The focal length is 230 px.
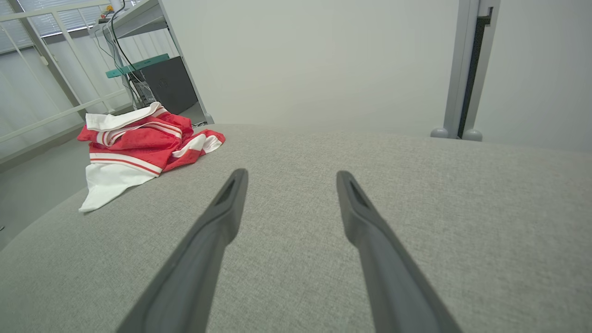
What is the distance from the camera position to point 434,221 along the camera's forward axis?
19.7 cm

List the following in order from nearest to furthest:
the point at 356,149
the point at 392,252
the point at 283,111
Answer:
the point at 392,252 < the point at 356,149 < the point at 283,111

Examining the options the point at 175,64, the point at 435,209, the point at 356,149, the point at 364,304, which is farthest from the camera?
the point at 175,64

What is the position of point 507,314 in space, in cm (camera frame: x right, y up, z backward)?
(13.0, -9.2, -13.0)

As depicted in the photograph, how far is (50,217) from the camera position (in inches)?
13.81

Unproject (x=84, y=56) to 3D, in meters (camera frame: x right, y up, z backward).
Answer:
(-2.119, 1.081, -2.176)

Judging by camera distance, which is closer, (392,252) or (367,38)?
(392,252)

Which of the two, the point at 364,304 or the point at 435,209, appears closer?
the point at 364,304

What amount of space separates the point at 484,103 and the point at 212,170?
0.589 m

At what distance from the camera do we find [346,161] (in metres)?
0.306

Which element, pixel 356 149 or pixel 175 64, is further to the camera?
pixel 175 64

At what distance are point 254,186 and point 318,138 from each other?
15.8cm

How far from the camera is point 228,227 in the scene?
81 mm

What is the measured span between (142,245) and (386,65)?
60.7 cm

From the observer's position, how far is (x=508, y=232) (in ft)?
0.570

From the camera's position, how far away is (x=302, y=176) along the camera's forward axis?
292 mm

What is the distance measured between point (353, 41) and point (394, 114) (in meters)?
0.219

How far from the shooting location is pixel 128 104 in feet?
8.119

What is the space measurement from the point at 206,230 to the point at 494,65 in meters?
0.623

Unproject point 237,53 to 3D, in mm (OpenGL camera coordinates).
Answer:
(-206, 391, -801)

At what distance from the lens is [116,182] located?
1.252 ft

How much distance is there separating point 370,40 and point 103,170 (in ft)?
2.071

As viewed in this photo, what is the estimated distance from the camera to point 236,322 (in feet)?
0.533
